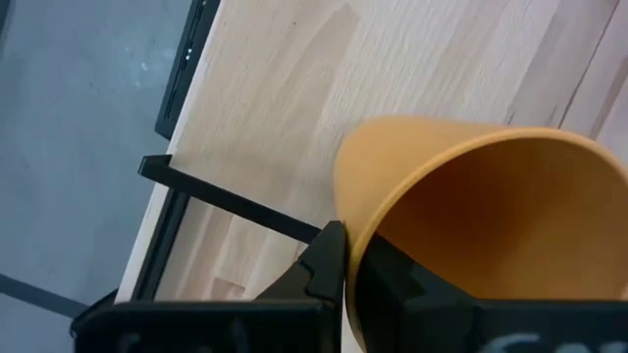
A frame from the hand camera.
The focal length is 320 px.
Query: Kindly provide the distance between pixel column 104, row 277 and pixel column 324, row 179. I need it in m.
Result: about 1.324 meters
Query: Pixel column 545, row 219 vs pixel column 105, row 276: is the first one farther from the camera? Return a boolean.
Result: false
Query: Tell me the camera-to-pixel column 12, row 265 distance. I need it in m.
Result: about 1.191 meters
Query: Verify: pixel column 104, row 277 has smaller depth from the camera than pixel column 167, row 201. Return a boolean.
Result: false
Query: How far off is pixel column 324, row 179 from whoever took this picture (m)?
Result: about 0.215 meters
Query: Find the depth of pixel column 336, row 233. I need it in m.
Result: about 0.094 meters
